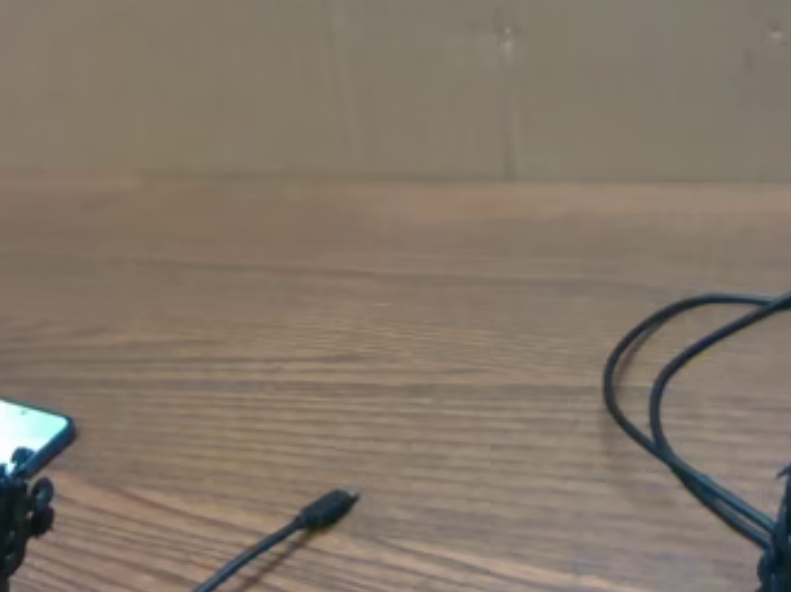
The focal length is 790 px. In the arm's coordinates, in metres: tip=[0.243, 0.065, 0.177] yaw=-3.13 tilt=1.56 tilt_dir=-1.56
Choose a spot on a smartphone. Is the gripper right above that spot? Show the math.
Smartphone: pixel (1, 428)
Where the gripper would land: below the picture
Gap right in the picture ≈ -0.246 m
Gap up in the picture ≈ 0.265 m
Picture right, in the arm's axes = (cos(yaw), sin(yaw)) = (cos(-3.13), sin(-3.13)) = (-1.000, -0.012)
Picture up, in the arm's axes = (-sin(yaw), cos(yaw)) = (0.012, -1.000)
Move = gap right × picture right + gap up × picture up = -0.246 × (-1.000, -0.012) + 0.265 × (0.012, -1.000) = (0.249, -0.262) m
Goal = tip + move = (0.243, 0.065) + (0.249, -0.262) = (0.492, -0.197) m
Length of the move = √(0.249² + (-0.262)²) = 0.361 m
Lined up (within 0.02 m)? 0.361 ≥ 0.02, so no
